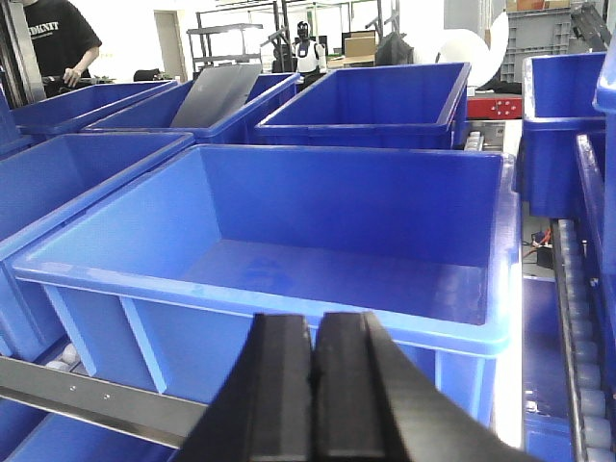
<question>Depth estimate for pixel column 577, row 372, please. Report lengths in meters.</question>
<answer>0.518 meters</answer>
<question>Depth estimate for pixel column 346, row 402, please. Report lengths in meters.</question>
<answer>0.085 meters</answer>
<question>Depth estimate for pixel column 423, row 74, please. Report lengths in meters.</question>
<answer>1.110 meters</answer>
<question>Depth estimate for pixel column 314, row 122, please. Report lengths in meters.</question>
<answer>1.064 meters</answer>
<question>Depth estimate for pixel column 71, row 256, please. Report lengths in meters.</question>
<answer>0.549 meters</answer>
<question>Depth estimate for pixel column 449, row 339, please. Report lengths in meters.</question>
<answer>0.328 meters</answer>
